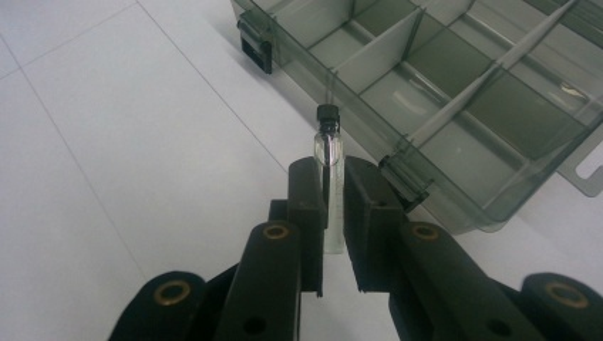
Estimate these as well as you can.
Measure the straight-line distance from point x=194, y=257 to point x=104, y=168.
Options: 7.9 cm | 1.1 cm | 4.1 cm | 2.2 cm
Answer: 7.9 cm
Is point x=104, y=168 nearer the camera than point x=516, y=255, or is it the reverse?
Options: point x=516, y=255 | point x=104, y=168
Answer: point x=516, y=255
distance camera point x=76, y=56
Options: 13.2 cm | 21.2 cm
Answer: 21.2 cm
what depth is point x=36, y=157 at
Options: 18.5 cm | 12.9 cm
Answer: 18.5 cm
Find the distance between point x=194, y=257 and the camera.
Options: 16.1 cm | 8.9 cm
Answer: 16.1 cm
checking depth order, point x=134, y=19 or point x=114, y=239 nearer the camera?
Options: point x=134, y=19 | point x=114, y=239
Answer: point x=114, y=239
